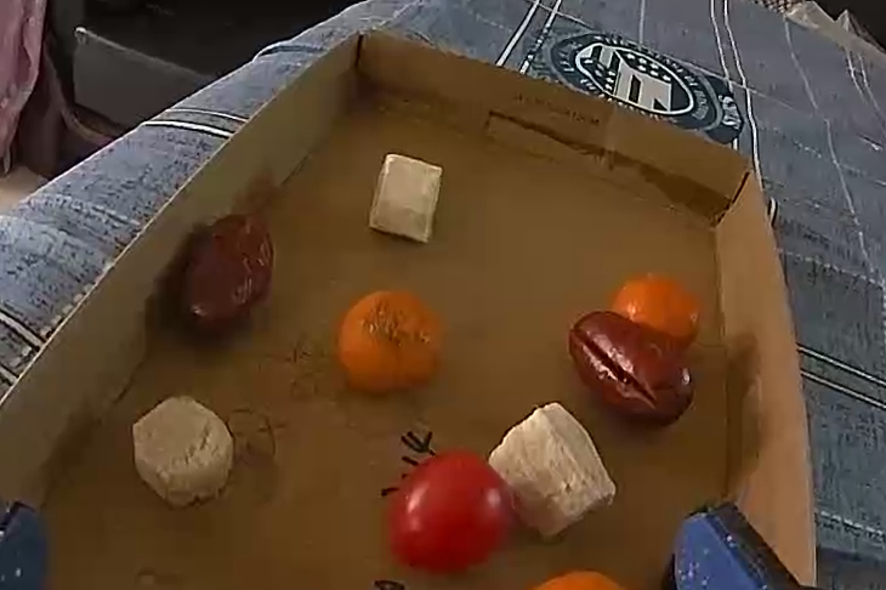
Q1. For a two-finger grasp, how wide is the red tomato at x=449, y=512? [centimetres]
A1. 3.3

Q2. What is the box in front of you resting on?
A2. Blue-grey striped fabric

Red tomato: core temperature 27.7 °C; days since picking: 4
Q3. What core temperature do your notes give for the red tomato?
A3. 27.7 °C

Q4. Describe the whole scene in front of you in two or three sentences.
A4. A shallow cardboard box holds a shiny red tomato-like item, some orange mandarin-like fruits, two wrinkled dark red date-like items and three pale, off-white chunks. It rests on blue-grey fabric with pale stripes and a round printed emblem. Blue gripper tips show at the lower left and lower right.

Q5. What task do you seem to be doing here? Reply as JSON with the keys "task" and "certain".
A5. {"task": "possibly picking up or sorting small food-like items in a cardboard box", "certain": false}

